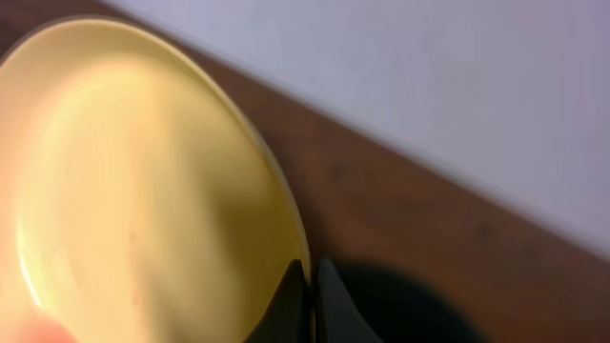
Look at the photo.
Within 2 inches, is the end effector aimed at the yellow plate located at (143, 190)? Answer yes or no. No
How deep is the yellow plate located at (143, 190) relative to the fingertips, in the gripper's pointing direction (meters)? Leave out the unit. 0.036
